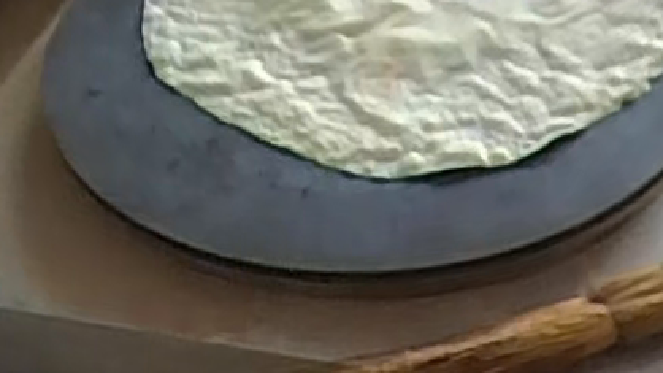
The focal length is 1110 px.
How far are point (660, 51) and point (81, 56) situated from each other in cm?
46.2

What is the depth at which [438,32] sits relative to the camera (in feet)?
2.77

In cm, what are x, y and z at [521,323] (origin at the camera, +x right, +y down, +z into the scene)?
(11.3, 8.2, 65.7)

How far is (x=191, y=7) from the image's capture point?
0.98 meters

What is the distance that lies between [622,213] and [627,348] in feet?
0.33

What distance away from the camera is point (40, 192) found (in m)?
0.82

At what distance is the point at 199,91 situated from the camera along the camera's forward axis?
2.912ft

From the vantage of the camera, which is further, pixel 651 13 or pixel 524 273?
pixel 651 13

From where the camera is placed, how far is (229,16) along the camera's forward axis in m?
0.94

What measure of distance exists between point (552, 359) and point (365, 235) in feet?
0.46

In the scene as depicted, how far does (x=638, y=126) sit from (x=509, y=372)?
8.55 inches

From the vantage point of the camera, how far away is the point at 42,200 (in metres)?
0.82

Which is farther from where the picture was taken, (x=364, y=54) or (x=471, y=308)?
(x=364, y=54)

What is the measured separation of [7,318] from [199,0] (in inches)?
13.07

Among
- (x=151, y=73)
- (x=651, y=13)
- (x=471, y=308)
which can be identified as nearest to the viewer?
(x=471, y=308)

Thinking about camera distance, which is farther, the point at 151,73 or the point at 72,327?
the point at 151,73

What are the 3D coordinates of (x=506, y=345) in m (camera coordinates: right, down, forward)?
(0.103, 0.093, 0.647)

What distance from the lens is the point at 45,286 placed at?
31.22 inches

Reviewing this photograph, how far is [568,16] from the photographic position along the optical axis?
83.1cm

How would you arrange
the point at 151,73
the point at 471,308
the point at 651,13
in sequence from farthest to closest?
the point at 151,73
the point at 651,13
the point at 471,308

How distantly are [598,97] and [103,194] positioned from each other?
1.175ft

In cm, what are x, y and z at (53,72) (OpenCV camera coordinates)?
(-21.2, -8.7, 87.3)

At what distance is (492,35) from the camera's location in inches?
32.37
